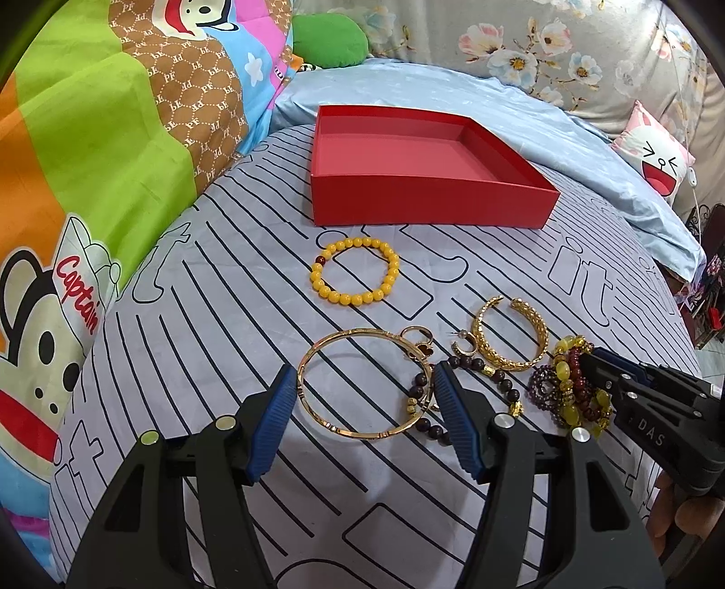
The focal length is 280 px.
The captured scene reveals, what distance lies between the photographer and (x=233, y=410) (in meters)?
0.133

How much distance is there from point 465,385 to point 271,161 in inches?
12.59

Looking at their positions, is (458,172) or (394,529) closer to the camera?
(394,529)

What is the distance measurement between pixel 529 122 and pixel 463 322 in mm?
641

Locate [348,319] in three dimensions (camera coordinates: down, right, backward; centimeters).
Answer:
(1.6, -0.9, -17.6)

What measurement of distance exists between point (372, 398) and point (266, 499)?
0.080 m

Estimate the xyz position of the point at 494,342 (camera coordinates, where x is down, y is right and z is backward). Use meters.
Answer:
(0.032, 0.088, -0.169)

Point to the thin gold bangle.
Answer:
(363, 390)

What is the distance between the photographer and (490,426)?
7.1 cm

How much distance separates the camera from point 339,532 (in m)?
0.098

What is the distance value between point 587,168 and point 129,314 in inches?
28.02

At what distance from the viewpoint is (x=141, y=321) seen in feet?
0.518

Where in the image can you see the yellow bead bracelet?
(356, 272)

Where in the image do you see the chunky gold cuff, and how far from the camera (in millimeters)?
[512,335], 173 millimeters

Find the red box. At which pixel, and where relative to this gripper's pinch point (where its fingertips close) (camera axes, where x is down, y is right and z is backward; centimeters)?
(431,181), offset (-12.2, 5.3, -6.8)

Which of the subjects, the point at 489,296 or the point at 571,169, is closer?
the point at 489,296

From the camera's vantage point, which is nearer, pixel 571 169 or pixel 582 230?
pixel 582 230

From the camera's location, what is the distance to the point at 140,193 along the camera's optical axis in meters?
0.191

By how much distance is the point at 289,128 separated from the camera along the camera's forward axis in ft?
1.284

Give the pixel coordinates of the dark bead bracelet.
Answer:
(476, 385)

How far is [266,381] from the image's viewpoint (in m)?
0.146

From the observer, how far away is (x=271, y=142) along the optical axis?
0.350 metres
